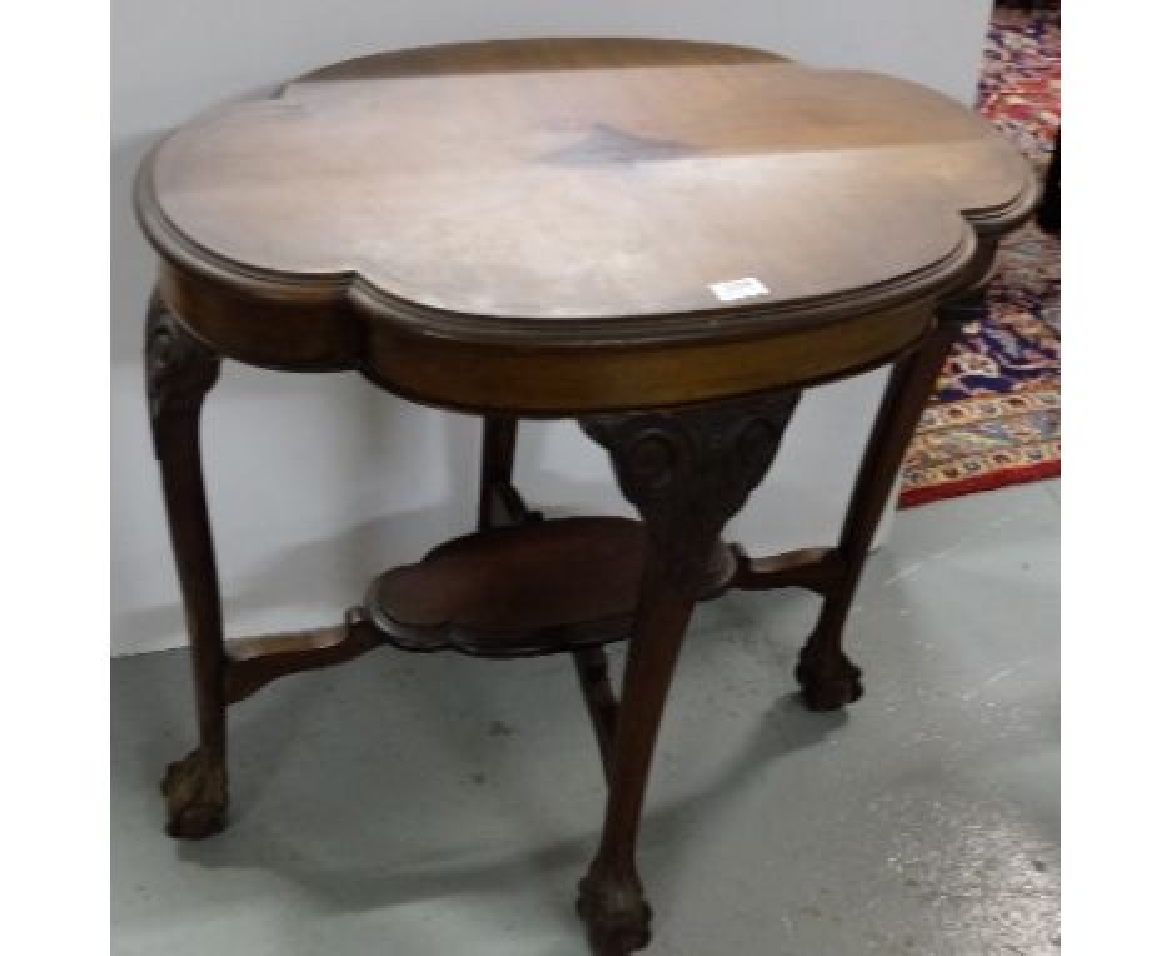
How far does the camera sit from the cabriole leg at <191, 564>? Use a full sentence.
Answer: The cabriole leg at <191, 564> appears at a camera distance of 6.6 ft.
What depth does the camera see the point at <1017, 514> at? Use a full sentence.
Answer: Relative to the camera, the point at <1017, 514> sits at a depth of 9.4 ft.
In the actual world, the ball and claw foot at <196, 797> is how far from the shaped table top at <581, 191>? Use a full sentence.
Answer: The distance from the ball and claw foot at <196, 797> to the shaped table top at <581, 191> is 2.8 ft.
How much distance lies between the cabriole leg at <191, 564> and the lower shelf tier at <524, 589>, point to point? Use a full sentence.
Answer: In the real scene, the cabriole leg at <191, 564> and the lower shelf tier at <524, 589> are separated by 1.3 ft, point to point.
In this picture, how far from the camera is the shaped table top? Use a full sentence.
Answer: The camera sees the shaped table top at a depth of 5.8 ft.
